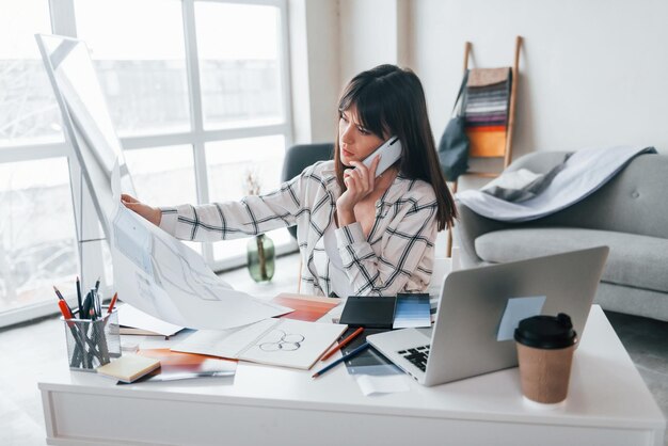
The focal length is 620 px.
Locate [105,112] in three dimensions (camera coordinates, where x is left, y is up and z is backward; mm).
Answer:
(455, 219, -1231)

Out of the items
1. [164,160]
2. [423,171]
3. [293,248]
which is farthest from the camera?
[293,248]

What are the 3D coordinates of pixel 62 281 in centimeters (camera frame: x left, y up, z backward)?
(141, -30, -321)

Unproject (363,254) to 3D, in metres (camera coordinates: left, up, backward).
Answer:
(-0.07, -0.07, -1.43)

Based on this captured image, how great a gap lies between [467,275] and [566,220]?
2.44 meters

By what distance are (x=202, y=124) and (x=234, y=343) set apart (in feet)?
9.17

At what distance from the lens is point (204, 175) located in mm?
3773

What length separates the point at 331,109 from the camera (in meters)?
4.27

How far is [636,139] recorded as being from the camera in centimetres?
325

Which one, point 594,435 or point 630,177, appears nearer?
point 594,435

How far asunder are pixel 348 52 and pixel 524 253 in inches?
82.2

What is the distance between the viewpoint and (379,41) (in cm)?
409

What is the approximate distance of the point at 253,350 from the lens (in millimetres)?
1079

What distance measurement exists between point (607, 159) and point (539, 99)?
0.72m

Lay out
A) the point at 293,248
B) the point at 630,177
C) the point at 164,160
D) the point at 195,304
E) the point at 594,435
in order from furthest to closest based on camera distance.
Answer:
the point at 293,248 > the point at 164,160 > the point at 630,177 > the point at 195,304 > the point at 594,435

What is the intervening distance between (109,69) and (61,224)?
0.85 meters

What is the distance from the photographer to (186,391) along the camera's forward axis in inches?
37.4

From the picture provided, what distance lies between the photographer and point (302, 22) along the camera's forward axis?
4.02 metres

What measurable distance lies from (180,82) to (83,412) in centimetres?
289

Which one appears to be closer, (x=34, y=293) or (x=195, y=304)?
(x=195, y=304)

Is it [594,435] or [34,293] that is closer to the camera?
[594,435]

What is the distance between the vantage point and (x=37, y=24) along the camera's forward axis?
296 centimetres

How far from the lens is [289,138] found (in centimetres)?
425
